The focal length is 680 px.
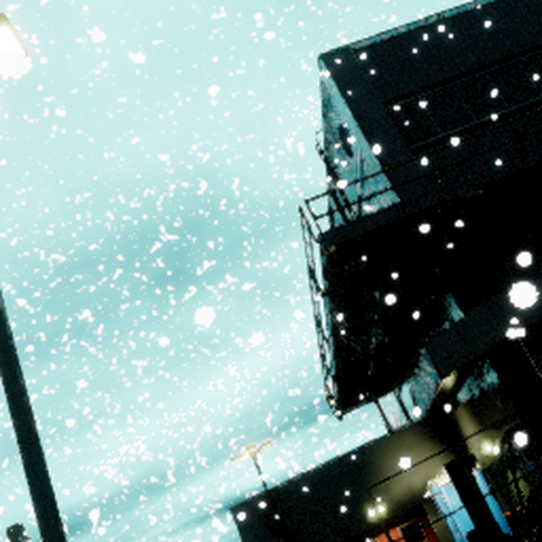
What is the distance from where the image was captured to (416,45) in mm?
20749

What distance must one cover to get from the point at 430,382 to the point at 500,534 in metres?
9.48

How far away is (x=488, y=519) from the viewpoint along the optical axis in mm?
8690

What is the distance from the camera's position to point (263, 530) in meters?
22.9

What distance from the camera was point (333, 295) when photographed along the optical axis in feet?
57.2

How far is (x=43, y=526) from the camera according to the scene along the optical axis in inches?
296

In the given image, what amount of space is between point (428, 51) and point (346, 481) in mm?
14605

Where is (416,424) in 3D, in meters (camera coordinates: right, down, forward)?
(5.36, 5.50, 23.88)

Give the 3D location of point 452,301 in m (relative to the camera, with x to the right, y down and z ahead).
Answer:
(4.86, 0.80, 17.34)

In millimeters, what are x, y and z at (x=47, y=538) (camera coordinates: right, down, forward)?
(-2228, 2765, 7447)

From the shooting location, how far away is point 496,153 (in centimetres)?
1885

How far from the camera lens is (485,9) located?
2106 cm

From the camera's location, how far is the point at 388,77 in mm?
20350

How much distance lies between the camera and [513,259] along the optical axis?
17477mm
